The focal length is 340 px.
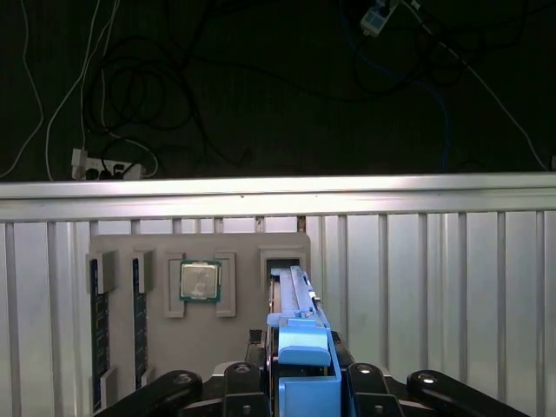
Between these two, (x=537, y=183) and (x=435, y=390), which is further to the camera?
(x=537, y=183)

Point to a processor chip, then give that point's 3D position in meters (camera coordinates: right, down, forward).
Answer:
(199,281), at (-0.071, 0.061, 0.311)

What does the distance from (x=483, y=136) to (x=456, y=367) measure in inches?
42.83

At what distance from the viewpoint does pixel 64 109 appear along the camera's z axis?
114.3 centimetres

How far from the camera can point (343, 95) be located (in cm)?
116.4

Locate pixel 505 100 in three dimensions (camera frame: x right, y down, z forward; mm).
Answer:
(791, -393, 1183)

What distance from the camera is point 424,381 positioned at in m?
0.103

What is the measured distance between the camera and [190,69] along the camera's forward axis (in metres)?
1.144

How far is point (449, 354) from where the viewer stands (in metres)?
0.340

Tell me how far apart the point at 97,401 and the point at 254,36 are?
3.739 feet

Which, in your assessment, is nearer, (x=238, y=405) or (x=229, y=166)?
(x=238, y=405)

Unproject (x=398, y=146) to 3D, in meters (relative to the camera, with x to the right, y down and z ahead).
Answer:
(0.413, -0.229, 1.178)

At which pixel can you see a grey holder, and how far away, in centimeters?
[242,251], 32.1 centimeters

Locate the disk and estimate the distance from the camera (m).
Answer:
(294, 294), 0.186 m

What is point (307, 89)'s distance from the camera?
45.62 inches

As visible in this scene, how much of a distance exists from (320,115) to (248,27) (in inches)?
14.85

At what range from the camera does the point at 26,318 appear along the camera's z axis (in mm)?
327

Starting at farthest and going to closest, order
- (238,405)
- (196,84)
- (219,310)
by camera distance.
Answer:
(196,84), (219,310), (238,405)

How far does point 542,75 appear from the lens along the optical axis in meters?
1.182

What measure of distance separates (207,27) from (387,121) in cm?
68.3
